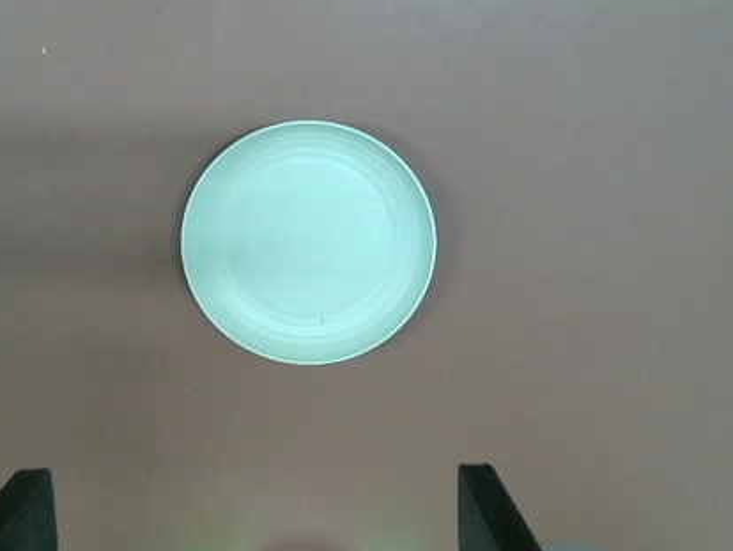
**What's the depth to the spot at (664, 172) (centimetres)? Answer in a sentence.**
Relative to the camera, the spot at (664, 172) sits at a depth of 63 centimetres.

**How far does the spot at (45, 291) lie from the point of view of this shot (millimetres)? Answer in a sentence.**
From where the picture was taken, the spot at (45, 291) is about 630 millimetres away.

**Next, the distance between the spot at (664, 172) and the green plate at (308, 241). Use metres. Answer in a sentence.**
Measured point to point, the spot at (664, 172) and the green plate at (308, 241) are 0.32 metres apart.

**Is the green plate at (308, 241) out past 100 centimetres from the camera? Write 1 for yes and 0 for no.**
0

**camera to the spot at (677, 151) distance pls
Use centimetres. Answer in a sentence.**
The depth of the spot at (677, 151) is 62 centimetres.

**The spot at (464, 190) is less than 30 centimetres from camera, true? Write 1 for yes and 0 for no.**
0

